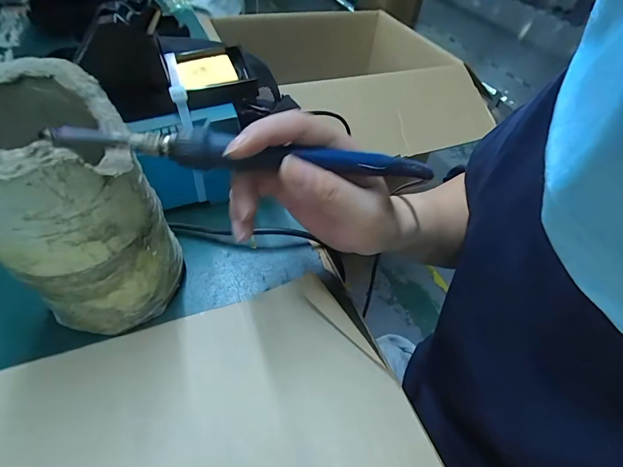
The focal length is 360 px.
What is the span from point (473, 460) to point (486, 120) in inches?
29.27

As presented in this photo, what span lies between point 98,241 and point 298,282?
14.0 cm

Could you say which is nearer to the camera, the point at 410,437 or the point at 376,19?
the point at 410,437

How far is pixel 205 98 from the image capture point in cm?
30.7

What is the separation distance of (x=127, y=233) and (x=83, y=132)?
0.06 metres

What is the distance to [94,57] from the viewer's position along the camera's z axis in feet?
0.89

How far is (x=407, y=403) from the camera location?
0.787 ft

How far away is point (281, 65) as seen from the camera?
3.948ft

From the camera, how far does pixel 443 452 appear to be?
0.887 ft

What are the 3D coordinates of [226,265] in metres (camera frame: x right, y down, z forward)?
(-0.073, 0.028, 0.312)

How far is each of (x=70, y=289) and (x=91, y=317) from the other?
0.119 feet

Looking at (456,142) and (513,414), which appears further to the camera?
(456,142)

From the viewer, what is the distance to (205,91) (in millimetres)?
303

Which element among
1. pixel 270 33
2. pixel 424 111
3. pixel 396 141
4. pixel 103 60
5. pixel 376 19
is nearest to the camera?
pixel 103 60

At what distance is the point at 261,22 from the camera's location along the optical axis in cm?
100.0

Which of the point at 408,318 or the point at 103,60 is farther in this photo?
the point at 408,318

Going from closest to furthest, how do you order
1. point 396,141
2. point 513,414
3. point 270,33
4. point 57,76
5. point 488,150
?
point 57,76
point 513,414
point 488,150
point 396,141
point 270,33

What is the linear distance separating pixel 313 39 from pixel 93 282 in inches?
44.51

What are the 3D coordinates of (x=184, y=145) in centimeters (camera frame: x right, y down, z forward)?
(-6.8, -4.7, 19.4)

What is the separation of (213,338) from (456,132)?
2.354 ft

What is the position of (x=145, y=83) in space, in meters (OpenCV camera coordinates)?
(-0.133, -0.120, 0.290)

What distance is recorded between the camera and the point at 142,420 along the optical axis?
228mm

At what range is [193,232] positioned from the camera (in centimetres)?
32.8
